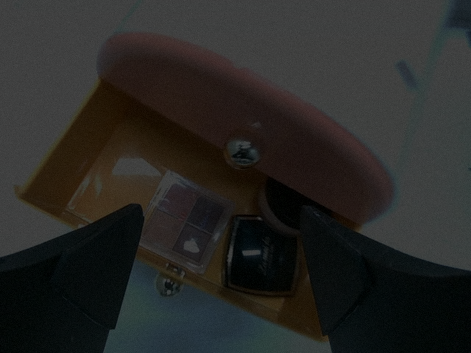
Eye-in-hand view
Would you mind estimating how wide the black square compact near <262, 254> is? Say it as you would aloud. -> Sixty-five millimetres.
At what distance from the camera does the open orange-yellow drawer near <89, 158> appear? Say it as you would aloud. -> Two hundred thirty-three millimetres.
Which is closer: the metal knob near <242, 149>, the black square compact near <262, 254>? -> The metal knob.
